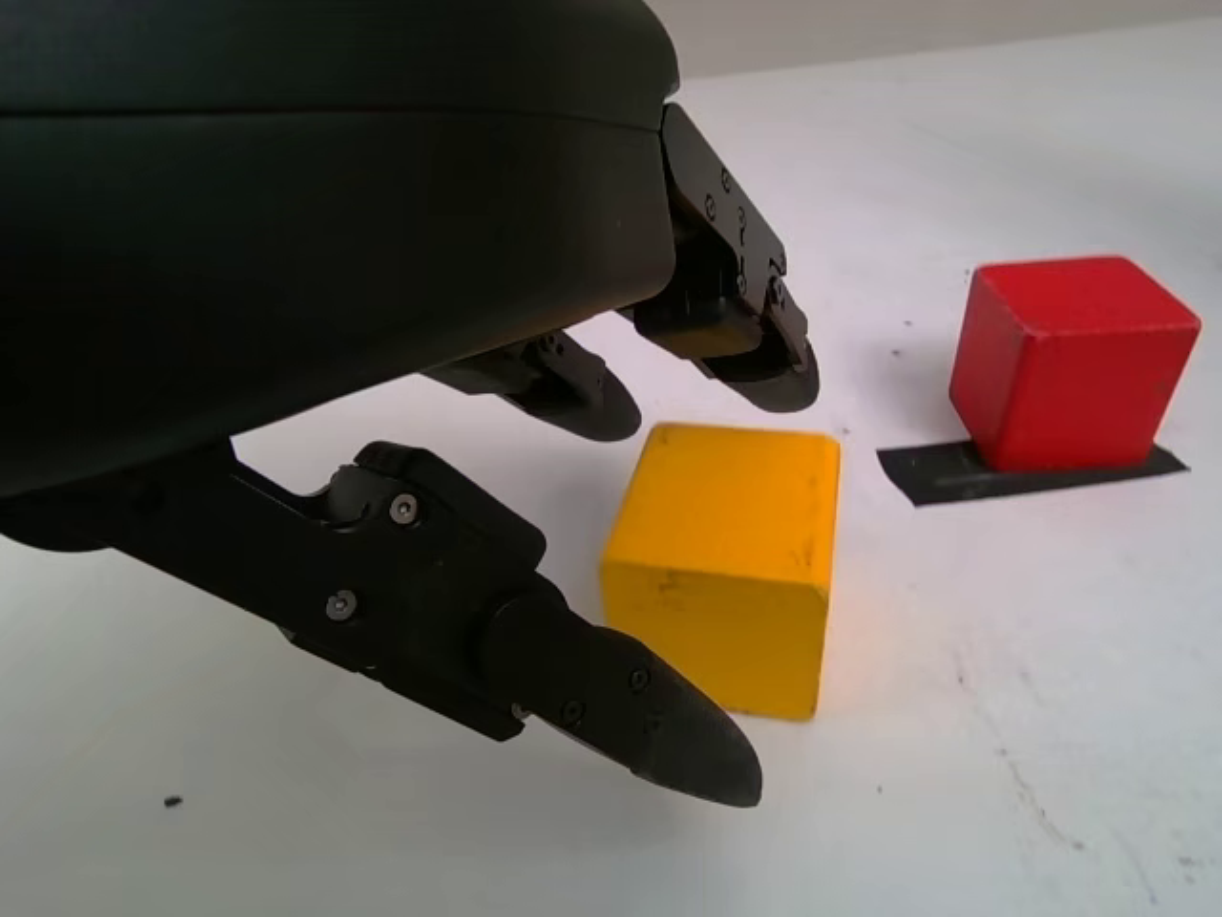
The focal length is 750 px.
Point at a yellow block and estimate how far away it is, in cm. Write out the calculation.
Location: (722, 539)
Endpoints: (605, 553), (828, 580)
Size in the image = √((828 - 605)² + (580 - 553)²) = 225 px
Real size ≈ 4.5 cm
Depth = focal length · real size / size in the image = 750 · 4.5 / 225 = 15.0 cm
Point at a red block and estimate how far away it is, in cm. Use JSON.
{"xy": [1075, 348], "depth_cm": 20.9}
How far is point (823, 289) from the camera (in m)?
0.323
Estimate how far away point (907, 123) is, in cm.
46.7
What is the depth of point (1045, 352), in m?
0.211
